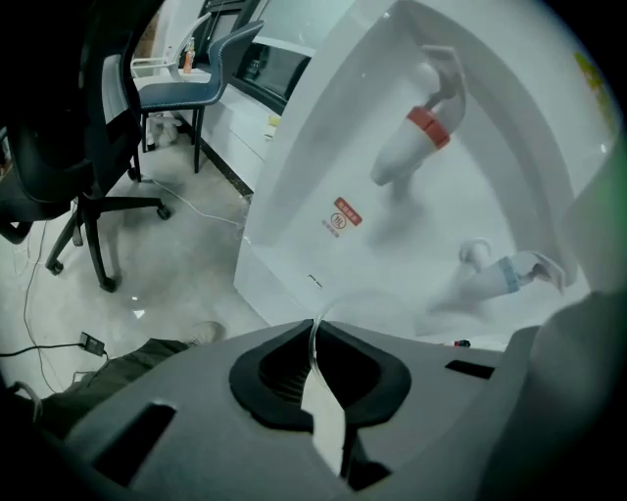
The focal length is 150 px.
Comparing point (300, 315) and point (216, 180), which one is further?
point (216, 180)

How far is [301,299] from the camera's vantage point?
0.247 m

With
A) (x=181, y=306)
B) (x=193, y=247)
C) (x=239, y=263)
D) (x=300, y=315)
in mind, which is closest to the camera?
(x=300, y=315)

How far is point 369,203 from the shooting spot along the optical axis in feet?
0.439

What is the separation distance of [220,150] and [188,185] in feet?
0.871

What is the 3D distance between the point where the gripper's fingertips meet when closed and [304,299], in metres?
0.142

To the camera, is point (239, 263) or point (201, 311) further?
point (201, 311)

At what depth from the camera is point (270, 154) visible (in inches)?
4.91

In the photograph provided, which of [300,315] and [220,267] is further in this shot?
[220,267]

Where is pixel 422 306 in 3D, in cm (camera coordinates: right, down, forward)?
(13.4, 7.0, 15.0)

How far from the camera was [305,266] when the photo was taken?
22.4cm

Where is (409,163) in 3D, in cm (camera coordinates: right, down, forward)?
(5.4, -4.8, 6.8)

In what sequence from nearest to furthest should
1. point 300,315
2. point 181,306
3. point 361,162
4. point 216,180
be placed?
point 361,162 < point 300,315 < point 181,306 < point 216,180

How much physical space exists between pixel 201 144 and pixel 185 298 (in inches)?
38.36

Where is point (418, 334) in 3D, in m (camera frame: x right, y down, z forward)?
(0.137, 0.111, 0.153)

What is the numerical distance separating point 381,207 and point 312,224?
0.083m

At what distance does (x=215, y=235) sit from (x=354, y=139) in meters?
0.691

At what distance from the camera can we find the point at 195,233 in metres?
0.556

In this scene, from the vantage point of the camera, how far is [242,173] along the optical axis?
0.672 m

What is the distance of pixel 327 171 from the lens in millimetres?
129

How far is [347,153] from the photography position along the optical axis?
11.1 centimetres

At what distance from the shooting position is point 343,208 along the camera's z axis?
151mm

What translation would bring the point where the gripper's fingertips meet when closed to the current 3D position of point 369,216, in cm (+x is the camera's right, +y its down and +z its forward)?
(4.9, -8.6, 3.1)

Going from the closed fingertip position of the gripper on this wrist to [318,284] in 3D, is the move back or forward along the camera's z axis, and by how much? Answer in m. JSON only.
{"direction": "forward", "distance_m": 0.117}

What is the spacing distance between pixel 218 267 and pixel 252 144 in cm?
55.0

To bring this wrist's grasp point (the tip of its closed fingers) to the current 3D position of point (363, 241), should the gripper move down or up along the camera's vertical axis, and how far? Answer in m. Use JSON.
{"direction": "up", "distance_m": 0.062}

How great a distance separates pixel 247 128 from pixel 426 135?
2.410 ft
